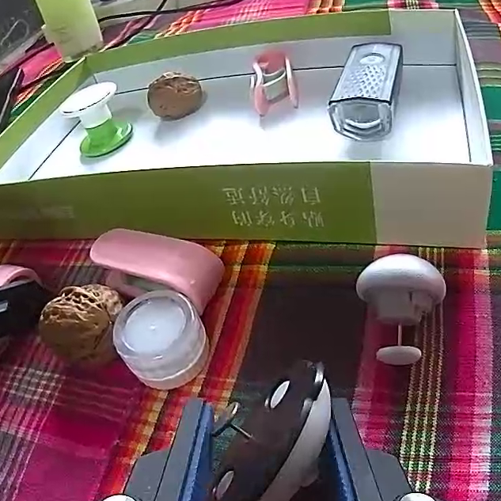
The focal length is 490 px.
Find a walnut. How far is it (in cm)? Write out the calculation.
Pixel: (77, 320)
Opposite edges: (73, 362), (84, 285)
Apparent span = √((84 − 73)² + (362 − 285)²) = 78 px
True span ≈ 2.5 cm
Depth = focal length × true span / apparent span = 490 × 2.5 / 78 = 15.7 cm
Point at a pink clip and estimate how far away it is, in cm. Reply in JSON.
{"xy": [271, 80], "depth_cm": 24.0}
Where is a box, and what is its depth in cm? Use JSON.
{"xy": [218, 173], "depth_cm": 15.8}
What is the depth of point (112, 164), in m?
0.246
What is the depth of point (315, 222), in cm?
16.4
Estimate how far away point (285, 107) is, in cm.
24.0
